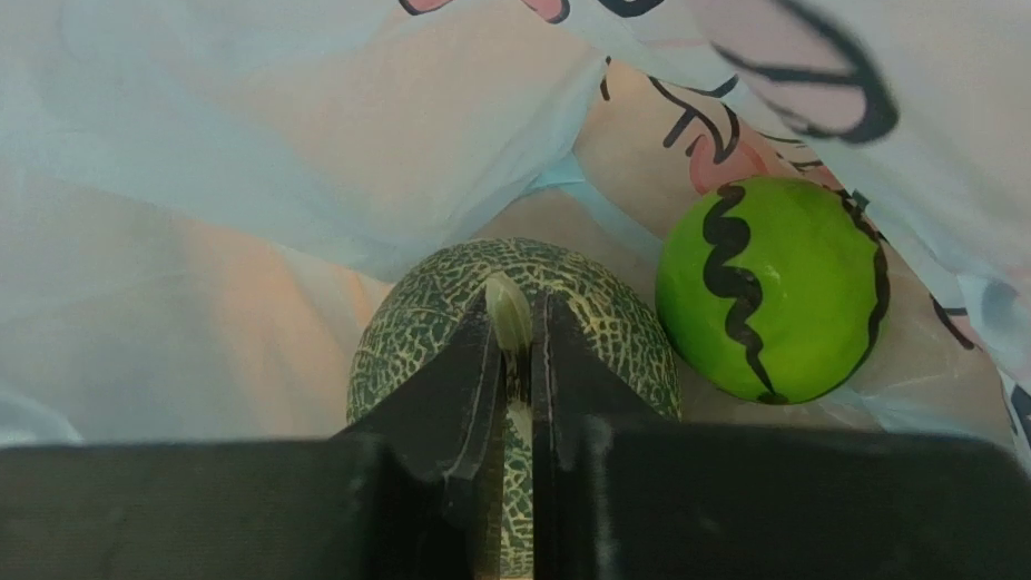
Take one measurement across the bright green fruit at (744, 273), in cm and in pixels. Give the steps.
True size ≈ 7.6 cm
Edges: (668, 235), (875, 339)
Size in the image = √((875 − 668)² + (339 − 235)²) = 232 px
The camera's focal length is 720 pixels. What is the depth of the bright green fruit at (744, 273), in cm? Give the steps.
Distance from the camera = focal length × true size / size in the image = 720 × 7.6 / 232 = 23.6 cm
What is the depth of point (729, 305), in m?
0.231
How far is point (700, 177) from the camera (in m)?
0.319
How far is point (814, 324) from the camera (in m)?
0.226
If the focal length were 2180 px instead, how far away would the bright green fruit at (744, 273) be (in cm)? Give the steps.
Distance from the camera = focal length × true size / size in the image = 2180 × 7.6 / 232 = 71.4 cm
